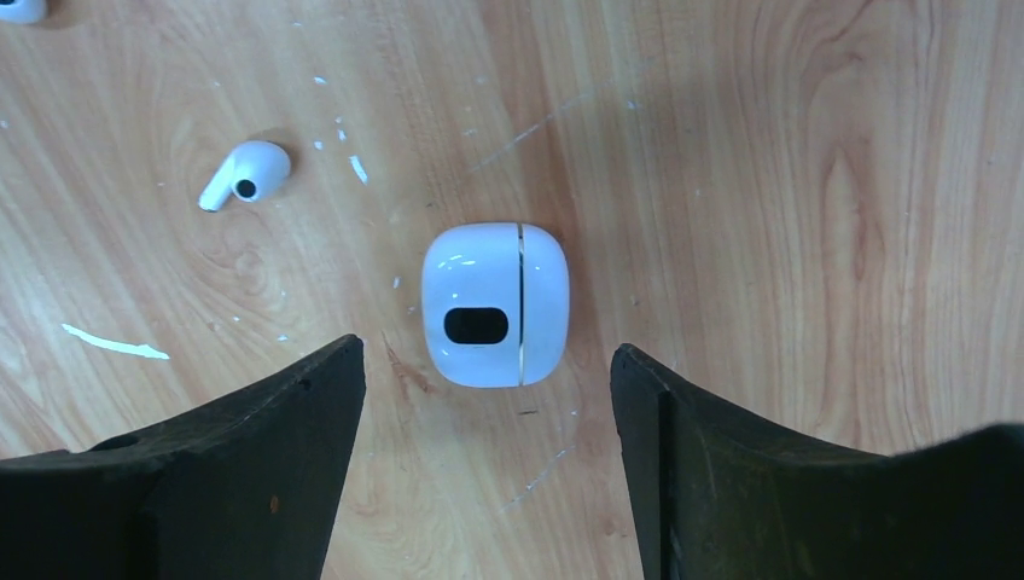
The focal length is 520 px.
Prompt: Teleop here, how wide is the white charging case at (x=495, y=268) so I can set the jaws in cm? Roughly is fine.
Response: 4

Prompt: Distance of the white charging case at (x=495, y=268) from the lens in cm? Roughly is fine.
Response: 15

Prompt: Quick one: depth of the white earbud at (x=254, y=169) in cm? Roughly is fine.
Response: 14

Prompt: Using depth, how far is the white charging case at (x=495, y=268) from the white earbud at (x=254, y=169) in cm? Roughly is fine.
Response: 7

